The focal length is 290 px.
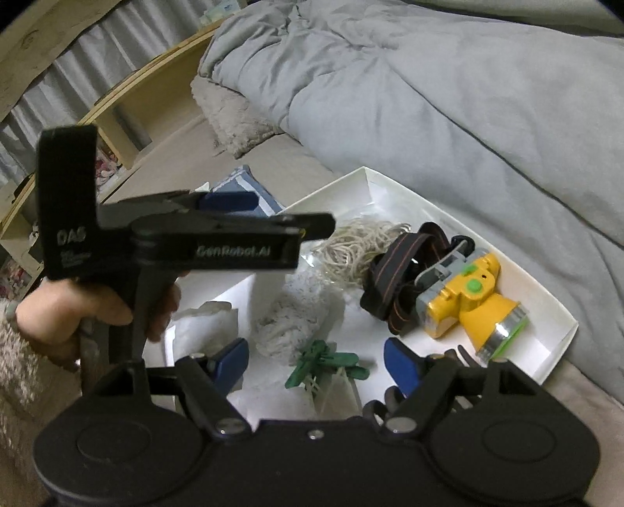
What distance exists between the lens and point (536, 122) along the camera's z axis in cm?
13.8

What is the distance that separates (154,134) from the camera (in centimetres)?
102.3

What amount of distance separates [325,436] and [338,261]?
217 mm

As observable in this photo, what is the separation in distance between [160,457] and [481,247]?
237 millimetres

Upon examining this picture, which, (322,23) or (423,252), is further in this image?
(322,23)

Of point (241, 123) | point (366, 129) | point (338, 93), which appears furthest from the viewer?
point (241, 123)

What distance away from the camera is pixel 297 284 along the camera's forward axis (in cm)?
24.1

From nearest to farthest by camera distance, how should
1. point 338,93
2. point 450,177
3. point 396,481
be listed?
point 396,481 → point 450,177 → point 338,93

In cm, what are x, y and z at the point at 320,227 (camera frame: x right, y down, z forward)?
(0.2, -2.7, 18.8)

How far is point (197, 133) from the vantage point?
2.645 feet

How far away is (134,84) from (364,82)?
2.753 feet

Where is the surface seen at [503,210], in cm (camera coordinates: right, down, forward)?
(14.0, -4.5, 18.4)

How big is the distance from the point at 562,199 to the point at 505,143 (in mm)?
61

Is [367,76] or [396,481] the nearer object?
[396,481]

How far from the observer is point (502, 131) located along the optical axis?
0.166 m

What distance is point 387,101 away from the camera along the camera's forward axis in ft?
0.891

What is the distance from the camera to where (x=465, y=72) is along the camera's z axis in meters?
0.187

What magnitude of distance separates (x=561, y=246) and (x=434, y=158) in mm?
131

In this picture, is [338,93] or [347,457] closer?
[347,457]

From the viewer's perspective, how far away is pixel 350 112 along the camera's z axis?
314 millimetres

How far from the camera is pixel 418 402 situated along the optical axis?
0.208 feet

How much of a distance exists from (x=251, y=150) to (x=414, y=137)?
18.20 inches

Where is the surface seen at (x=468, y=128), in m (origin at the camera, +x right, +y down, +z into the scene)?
(0.124, -0.116, 0.196)
